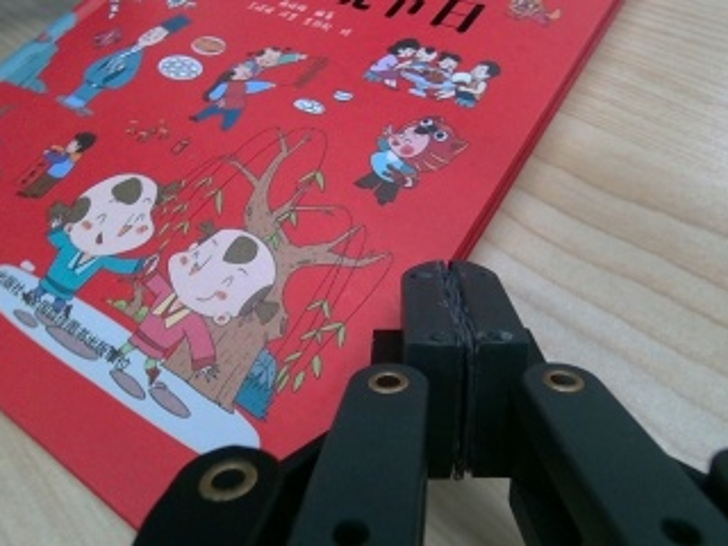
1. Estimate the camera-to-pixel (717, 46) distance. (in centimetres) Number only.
14.0
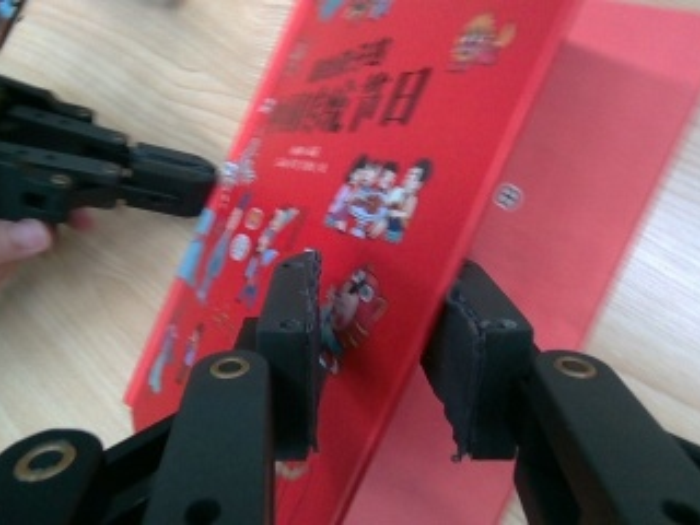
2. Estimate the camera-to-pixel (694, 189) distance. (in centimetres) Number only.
17.6
